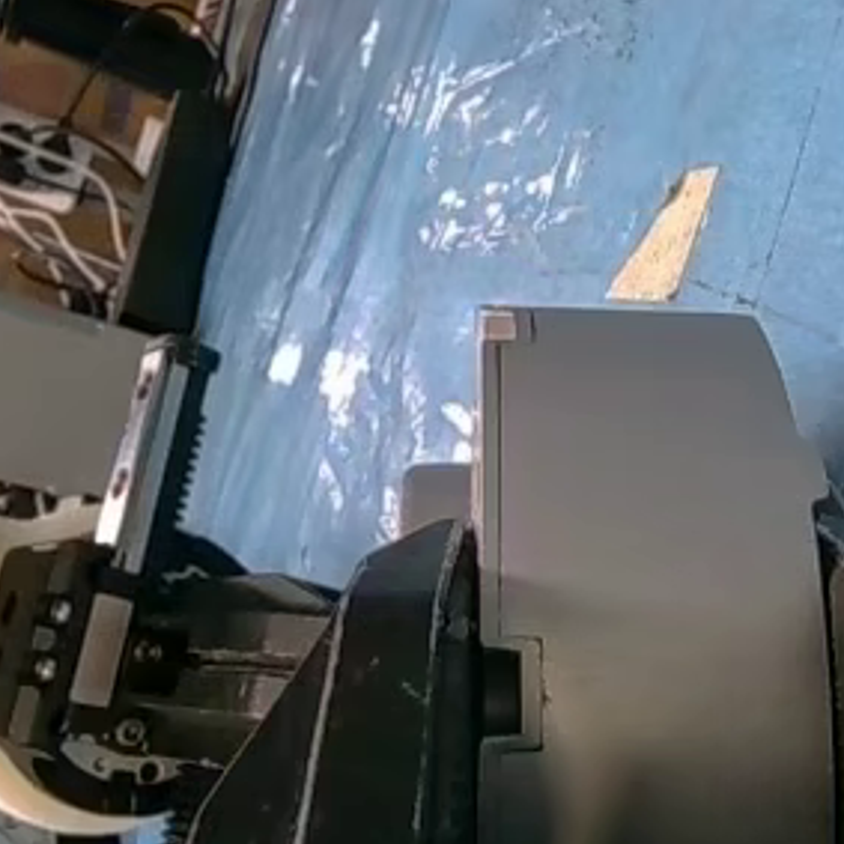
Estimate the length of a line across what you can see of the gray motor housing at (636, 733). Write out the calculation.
Real size ~ 2.3 cm
Edges: (491, 734), (831, 733)
Size in pixels = sqrt((831 - 491)**2 + (734 - 733)**2) = 340 px
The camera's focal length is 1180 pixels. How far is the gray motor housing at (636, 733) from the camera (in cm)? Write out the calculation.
Distance from the camera = focal length * real size / size in pixels = 1180 * 2.3 / 340 = 8.0 cm
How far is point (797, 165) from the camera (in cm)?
17.7
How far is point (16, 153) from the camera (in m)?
1.020
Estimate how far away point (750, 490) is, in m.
0.090
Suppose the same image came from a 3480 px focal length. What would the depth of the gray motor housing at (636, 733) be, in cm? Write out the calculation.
Distance from the camera = focal length * real size / size in pixels = 3480 * 2.3 / 340 = 23.5 cm
